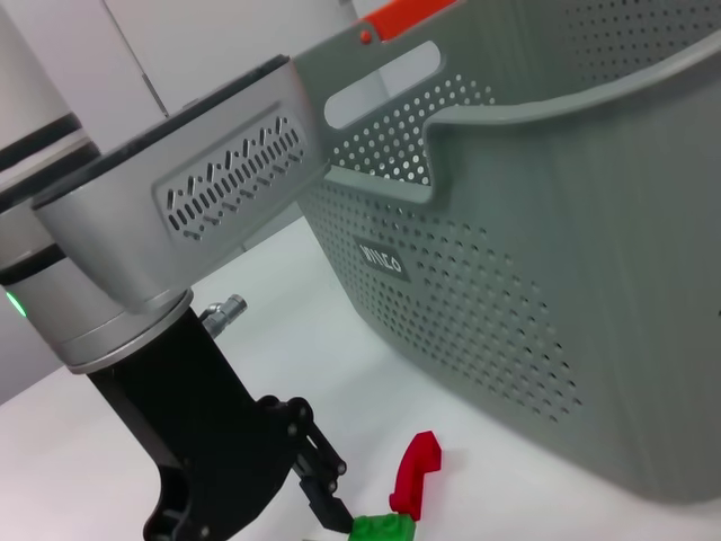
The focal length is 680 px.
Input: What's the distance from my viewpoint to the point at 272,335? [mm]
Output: 585 mm.
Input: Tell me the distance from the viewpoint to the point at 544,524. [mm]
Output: 322 mm.
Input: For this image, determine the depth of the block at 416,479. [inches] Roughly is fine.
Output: 14 in.
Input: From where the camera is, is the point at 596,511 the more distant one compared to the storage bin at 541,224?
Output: Yes.
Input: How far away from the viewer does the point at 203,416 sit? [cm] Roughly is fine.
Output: 27 cm.
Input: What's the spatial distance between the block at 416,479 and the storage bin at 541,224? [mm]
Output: 184 mm.
